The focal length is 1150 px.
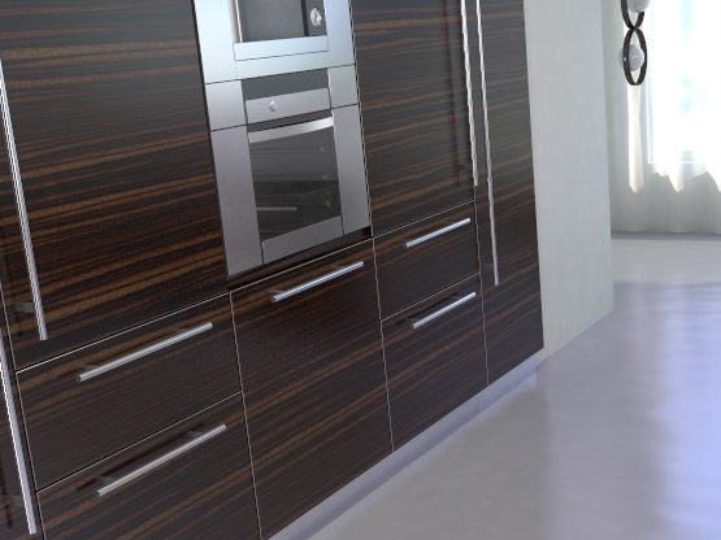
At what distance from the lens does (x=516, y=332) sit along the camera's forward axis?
505 cm

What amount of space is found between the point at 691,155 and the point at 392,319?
4.55m

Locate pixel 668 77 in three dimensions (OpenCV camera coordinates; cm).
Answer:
(214, -134, 798)

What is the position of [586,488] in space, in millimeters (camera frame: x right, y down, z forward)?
(780, 755, 3922)

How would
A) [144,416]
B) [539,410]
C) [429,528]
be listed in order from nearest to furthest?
1. [144,416]
2. [429,528]
3. [539,410]

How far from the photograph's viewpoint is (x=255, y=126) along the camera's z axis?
3.44 meters

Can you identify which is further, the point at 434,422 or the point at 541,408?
the point at 541,408

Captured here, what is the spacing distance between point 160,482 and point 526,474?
4.96 ft

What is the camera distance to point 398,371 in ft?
13.7

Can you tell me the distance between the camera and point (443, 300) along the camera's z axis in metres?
4.47

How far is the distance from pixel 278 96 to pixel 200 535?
1324 millimetres

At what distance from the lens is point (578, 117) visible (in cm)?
575

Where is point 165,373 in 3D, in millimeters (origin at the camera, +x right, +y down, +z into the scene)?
(-527, 280, 3132)

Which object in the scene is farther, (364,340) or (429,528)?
(364,340)

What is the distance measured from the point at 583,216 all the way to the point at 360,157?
2235mm

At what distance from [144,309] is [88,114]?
527mm

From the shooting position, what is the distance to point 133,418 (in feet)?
9.94

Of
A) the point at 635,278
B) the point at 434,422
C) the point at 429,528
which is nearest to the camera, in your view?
the point at 429,528

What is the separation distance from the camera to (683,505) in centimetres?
371

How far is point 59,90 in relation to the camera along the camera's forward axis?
9.17 ft

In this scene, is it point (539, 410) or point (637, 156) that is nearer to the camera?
point (539, 410)

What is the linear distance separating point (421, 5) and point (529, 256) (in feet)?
4.51

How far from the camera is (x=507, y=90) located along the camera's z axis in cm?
489
